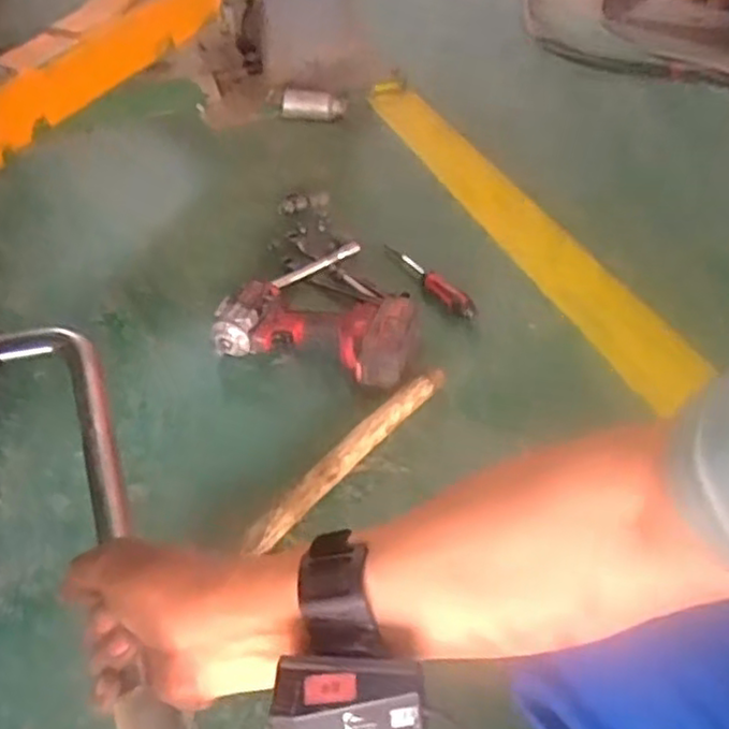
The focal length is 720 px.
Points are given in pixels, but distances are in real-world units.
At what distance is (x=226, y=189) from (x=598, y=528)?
1042 millimetres

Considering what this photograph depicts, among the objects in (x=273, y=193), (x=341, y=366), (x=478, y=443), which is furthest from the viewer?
(x=273, y=193)

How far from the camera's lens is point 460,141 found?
146.9 centimetres

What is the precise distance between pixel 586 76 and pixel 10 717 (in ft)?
5.255

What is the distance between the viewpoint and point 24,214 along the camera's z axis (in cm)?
128.9

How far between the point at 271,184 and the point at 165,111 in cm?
37.4

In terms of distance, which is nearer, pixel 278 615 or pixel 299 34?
pixel 278 615

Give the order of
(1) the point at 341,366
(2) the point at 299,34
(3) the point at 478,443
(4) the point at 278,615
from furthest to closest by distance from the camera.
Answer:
1. (2) the point at 299,34
2. (1) the point at 341,366
3. (3) the point at 478,443
4. (4) the point at 278,615

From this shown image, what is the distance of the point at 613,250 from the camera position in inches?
55.43

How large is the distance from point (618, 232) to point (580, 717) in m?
1.162

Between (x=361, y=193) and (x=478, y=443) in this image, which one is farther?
(x=361, y=193)

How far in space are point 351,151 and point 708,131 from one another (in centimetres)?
73.9

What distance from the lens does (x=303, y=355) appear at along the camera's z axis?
0.988 m

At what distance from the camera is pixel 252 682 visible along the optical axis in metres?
0.385

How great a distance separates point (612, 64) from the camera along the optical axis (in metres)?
1.689

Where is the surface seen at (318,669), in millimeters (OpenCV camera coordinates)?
(-23, 143, 347)

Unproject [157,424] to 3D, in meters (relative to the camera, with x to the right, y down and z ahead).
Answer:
(-0.266, 0.075, 0.911)

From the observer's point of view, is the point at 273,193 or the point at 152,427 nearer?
the point at 152,427

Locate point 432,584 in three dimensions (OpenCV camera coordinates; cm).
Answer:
(3.2, 10.5, 35.4)

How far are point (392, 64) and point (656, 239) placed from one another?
0.651 meters

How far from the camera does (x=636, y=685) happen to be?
0.414m

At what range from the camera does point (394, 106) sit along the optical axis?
1.480 meters

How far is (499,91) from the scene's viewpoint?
61.62 inches
